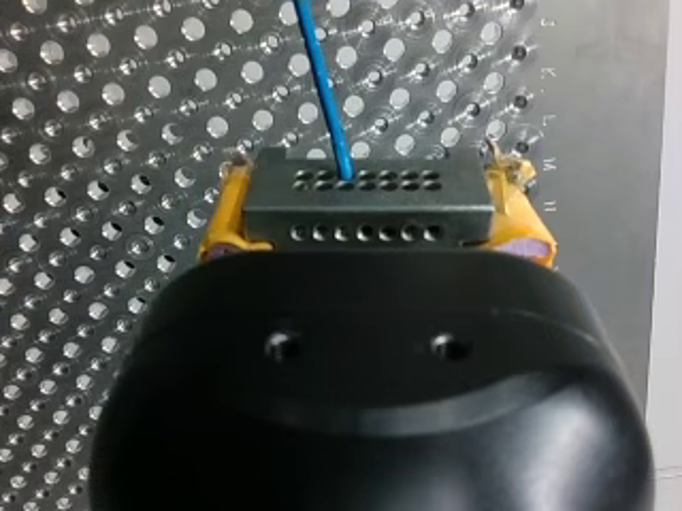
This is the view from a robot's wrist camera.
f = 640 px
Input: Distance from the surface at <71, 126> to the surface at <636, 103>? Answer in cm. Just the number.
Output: 24.6
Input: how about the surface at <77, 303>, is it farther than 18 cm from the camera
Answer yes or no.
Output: Yes
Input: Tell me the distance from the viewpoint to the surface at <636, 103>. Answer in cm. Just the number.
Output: 27.8
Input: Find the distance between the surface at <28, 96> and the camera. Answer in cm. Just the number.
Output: 27.5
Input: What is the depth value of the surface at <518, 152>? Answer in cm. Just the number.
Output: 28.7
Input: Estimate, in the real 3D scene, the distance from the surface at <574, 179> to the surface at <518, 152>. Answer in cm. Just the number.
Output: 3.0
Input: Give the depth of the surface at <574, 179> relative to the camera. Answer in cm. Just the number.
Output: 29.3
